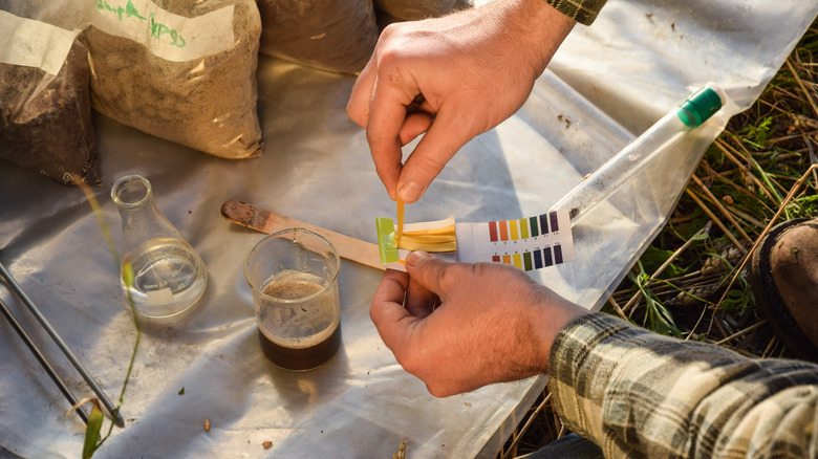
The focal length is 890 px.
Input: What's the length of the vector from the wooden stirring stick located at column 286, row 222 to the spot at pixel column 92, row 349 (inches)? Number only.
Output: 5.0
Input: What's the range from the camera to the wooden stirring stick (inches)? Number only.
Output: 20.3
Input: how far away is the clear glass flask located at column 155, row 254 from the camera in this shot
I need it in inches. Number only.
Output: 19.2
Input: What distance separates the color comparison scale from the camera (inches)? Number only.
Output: 19.3
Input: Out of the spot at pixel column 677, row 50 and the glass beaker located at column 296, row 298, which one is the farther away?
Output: spot at pixel column 677, row 50
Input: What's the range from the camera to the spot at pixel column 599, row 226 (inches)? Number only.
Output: 21.2
